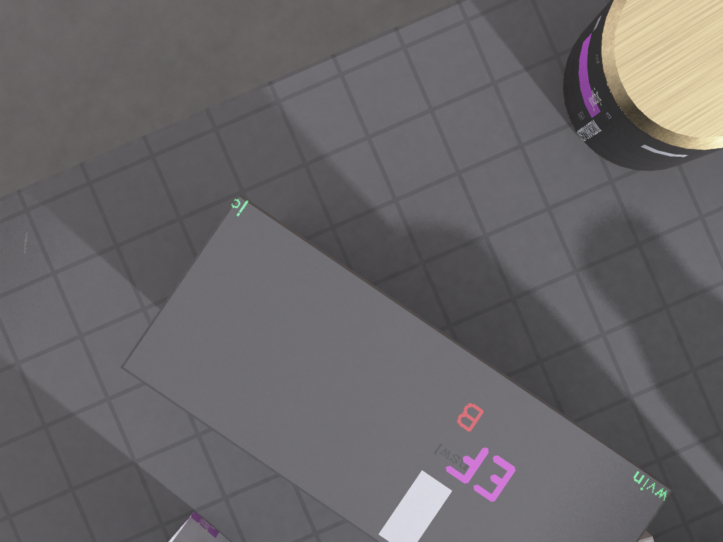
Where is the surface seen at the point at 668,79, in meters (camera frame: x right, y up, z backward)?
(0.112, 0.070, -0.530)

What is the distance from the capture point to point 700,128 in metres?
0.530

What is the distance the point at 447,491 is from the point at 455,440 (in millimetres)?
15

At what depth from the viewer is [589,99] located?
0.576 m

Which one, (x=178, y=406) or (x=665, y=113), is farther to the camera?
(x=665, y=113)

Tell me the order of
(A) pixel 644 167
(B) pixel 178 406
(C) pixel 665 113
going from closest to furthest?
(B) pixel 178 406 < (C) pixel 665 113 < (A) pixel 644 167

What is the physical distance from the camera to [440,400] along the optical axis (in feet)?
1.440

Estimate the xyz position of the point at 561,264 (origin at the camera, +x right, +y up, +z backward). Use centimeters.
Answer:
(8.8, 0.3, -64.0)

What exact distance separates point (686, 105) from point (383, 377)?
17.1 centimetres

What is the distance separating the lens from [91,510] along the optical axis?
0.639 m

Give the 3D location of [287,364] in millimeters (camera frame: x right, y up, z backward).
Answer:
(-22, -28, -439)

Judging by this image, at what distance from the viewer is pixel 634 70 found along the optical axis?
20.89 inches

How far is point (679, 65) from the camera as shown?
0.530m

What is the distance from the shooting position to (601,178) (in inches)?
25.21

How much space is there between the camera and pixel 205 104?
1334 mm

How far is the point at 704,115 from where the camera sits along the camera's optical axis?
0.530 metres

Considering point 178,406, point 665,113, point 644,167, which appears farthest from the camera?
point 644,167

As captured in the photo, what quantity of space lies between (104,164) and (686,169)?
0.839 feet

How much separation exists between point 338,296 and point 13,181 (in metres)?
0.952

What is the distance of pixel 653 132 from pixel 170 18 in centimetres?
86.9

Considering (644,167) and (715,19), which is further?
(644,167)

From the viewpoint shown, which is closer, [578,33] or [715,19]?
[715,19]
